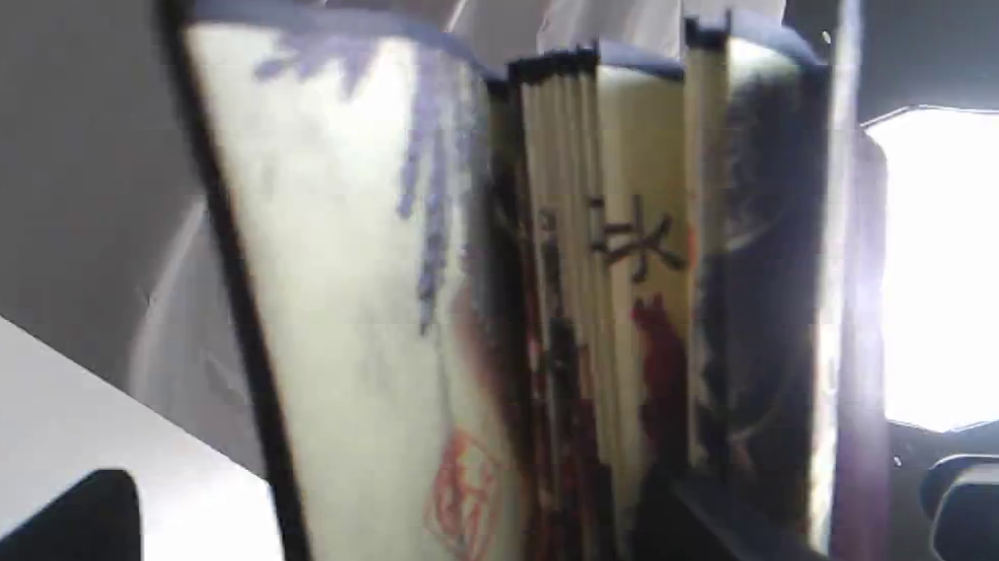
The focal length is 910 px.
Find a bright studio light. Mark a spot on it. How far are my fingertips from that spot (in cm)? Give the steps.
Where the fingertips would meet: pixel (392, 531), depth: about 12.2 cm
Bright studio light: pixel (959, 153), depth: about 223.5 cm
Ahead = object depth - fingertip depth = 223.5 - 12.2 = 211.3 cm
Right of the fingertips: about 140.9 cm
Down from the fingertips: about -41.3 cm
Total distance = sqrt(ahead^2 + right^2 + down^2) = sqrt(211.3^2 + 140.9^2 + (-41.3)^2) = 257.3 cm
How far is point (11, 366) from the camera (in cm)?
34.6
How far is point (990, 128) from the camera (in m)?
2.220
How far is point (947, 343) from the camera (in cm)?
218.7
